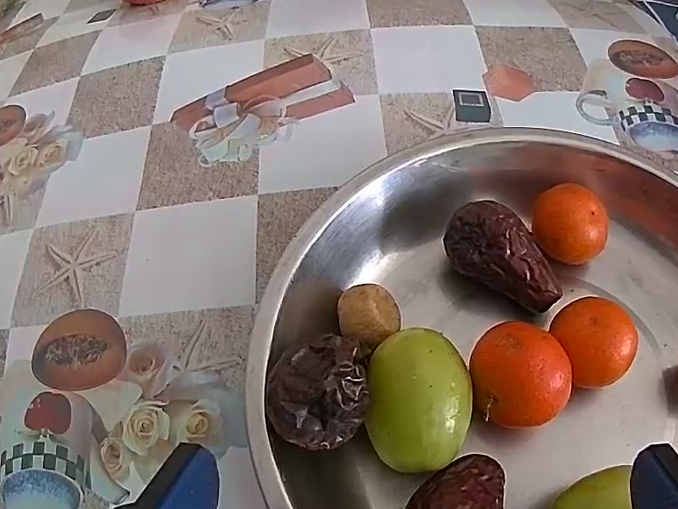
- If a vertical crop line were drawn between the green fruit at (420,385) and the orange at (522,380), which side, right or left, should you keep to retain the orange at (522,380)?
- Right.
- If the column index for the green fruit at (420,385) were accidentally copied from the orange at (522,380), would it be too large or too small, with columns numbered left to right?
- Too large.
